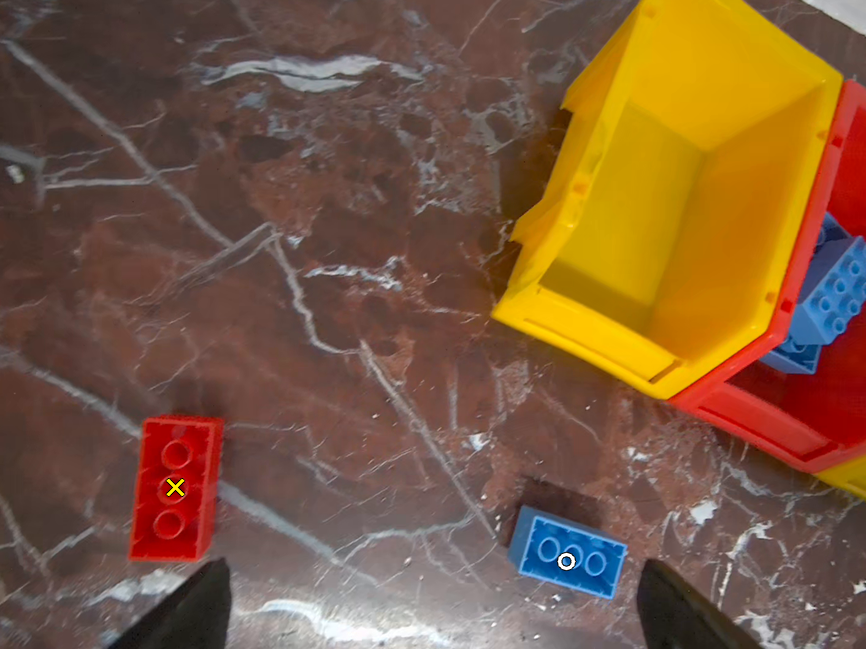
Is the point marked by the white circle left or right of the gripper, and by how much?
8.1cm to the right
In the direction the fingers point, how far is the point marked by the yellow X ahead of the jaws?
9.5cm
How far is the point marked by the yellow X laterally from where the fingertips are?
12.6cm to the left
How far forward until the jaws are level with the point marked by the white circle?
10.4cm
